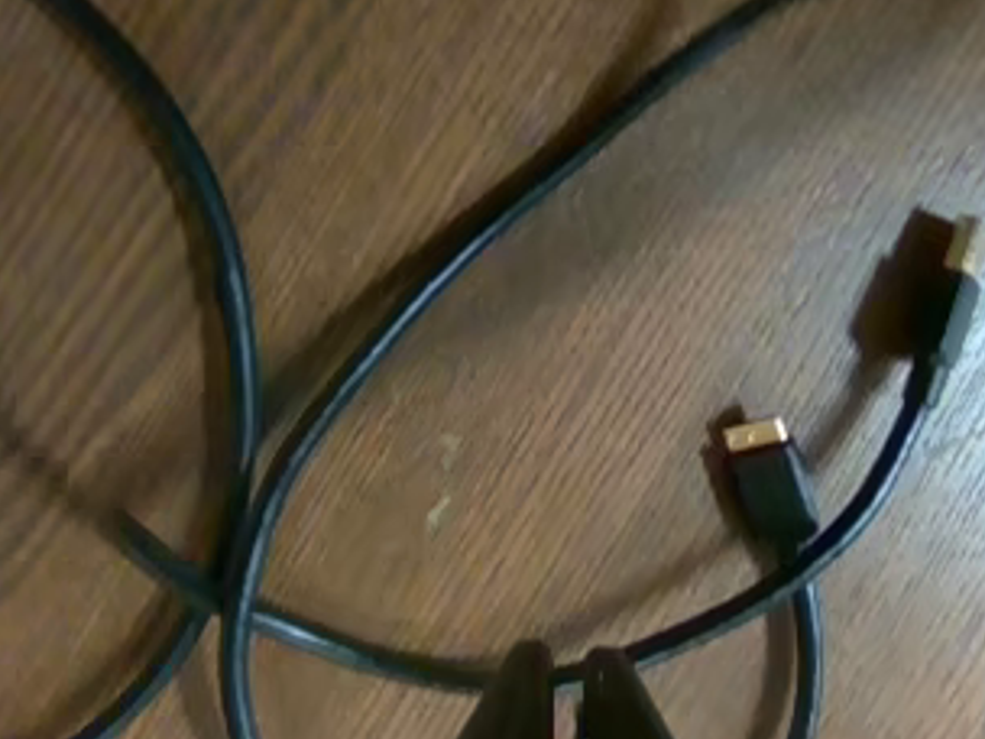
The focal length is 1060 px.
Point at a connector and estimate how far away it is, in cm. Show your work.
Position in the image: (763, 458)
Endpoints: (754, 424), (787, 556)
Apparent size = sqrt((787 - 754)^2 + (556 - 424)^2) = 136 px
Actual size ≈ 3.0 cm
Depth = focal length * actual size / apparent size = 1060 * 3.0 / 136 = 23.4 cm
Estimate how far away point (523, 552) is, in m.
0.23
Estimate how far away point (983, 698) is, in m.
0.24
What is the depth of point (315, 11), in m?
0.21
